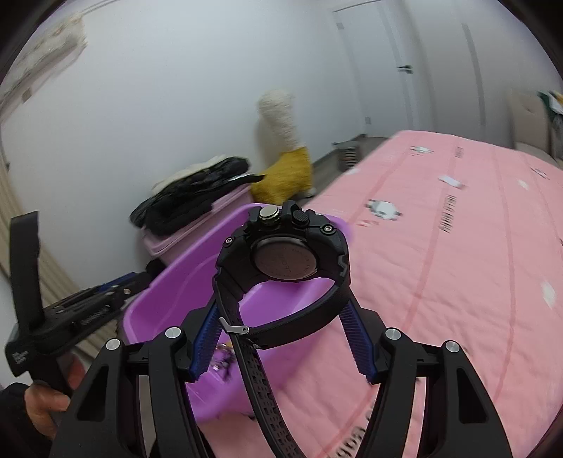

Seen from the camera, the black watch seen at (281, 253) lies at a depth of 4 in.
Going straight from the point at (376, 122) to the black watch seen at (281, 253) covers 123 in.
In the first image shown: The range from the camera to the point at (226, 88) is 53 in.
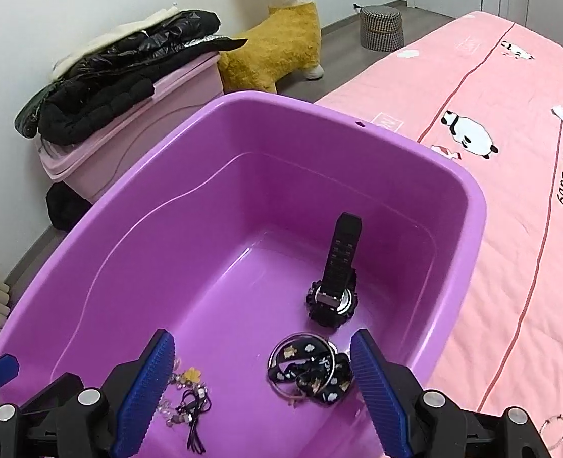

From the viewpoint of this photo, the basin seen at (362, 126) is 9 in away.
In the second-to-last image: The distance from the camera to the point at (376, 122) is 97 in.
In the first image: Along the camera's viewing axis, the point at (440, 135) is 38 in out.
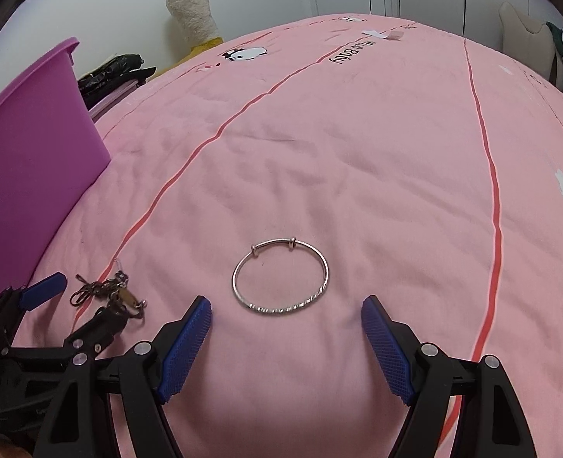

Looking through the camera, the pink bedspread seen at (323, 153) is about 7 in away.
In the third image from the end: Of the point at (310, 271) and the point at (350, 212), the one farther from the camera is the point at (350, 212).
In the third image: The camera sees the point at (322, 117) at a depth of 8 in.
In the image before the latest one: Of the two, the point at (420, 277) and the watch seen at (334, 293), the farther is the watch seen at (334, 293).
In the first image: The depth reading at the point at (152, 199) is 40 in.
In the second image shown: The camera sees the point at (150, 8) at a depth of 40 in.
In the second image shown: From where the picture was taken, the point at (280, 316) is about 13 in away.
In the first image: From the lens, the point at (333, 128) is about 90 in away.
